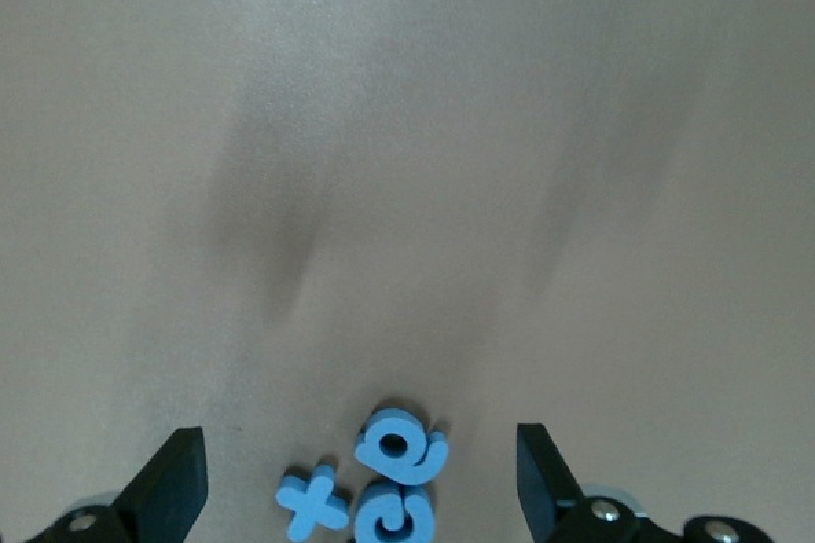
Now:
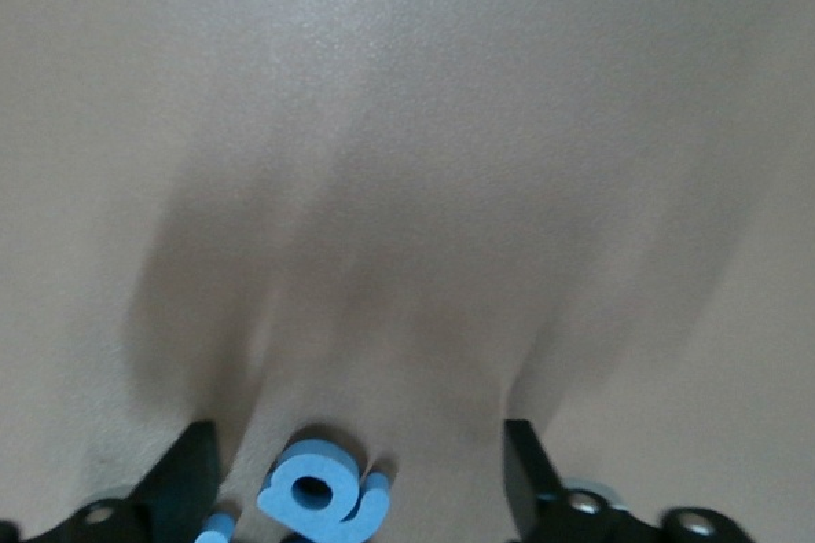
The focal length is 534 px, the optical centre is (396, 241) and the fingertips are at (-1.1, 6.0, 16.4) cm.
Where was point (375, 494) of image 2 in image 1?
[438, 444]
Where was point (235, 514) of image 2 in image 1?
[334, 464]
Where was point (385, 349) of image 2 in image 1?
[431, 327]
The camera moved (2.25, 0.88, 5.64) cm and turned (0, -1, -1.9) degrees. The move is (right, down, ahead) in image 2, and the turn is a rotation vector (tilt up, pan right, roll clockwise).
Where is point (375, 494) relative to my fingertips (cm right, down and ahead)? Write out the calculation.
In image 1: (438, 444)
Lens distortion: small
Without the rotation = (438, 444) rotated by (0, 1, 1.9) degrees = (441, 446)
Disparity in x = 441 - 375 = 66 px
Pixels from centre = 441 - 396 = 45 px
Depth = (focal length * move right - pixels from centre * move ahead) / disparity = (534 * 2.25 - 45 * 5.64) / 66 = (1201.5 - 253.8) / 66 = 947.7 / 66 = 14.4 cm
Right of the camera = (x - centre x) * depth / focal length = (375 - 396) * 14.4 / 534 = -0.6 cm
Down from the camera = (y - centre y) * depth / focal length = (494 - 241) * 14.4 / 534 = 6.8 cm
From the fingertips = (right, down, depth) - fingertips = (-0.6, 6.8, 14.4) - (-1.1, 6.0, 16.4) = (0.5, 0.8, -2.0) cm
Between the fingers? yes
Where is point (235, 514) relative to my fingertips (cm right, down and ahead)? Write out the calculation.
In image 1: (334, 464)
Lens distortion: small
Without the rotation = (334, 464) rotated by (0, 1, 1.9) degrees = (336, 462)
Disparity in x = 336 - 235 = 101 px
Pixels from centre = 336 - 396 = -60 px
Depth = (focal length * move right - pixels from centre * move ahead) / disparity = (534 * 2.25 - (-60) * 5.64) / 101 = (1201.5 - (-338.4)) / 101 = 1539.9 / 101 = 15.2 cm
Right of the camera = (x - centre x) * depth / focal length = (235 - 396) * 15.2 / 534 = -4.6 cm
Down from the camera = (y - centre y) * depth / focal length = (514 - 241) * 15.2 / 534 = 7.8 cm
From the fingertips = (right, down, depth) - fingertips = (-4.6, 7.8, 15.2) - (-1.1, 6.0, 16.4) = (-3.5, 1.8, -1.2) cm
Between the fingers? maybe
